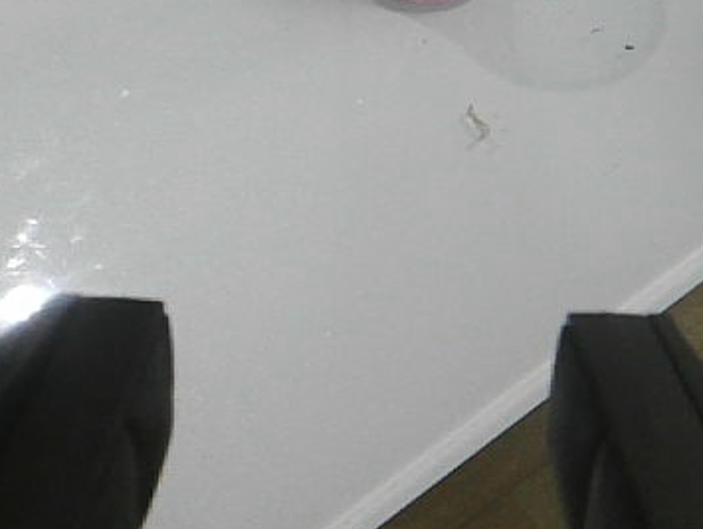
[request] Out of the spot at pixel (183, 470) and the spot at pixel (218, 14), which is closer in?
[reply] The spot at pixel (183, 470).
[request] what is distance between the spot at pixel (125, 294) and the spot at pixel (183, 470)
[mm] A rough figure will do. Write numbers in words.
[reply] Seventy-one millimetres.
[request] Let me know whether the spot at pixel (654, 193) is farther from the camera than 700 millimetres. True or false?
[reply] False.
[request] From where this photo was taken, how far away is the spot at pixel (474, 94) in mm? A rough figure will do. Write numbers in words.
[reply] Three hundred ninety-eight millimetres.
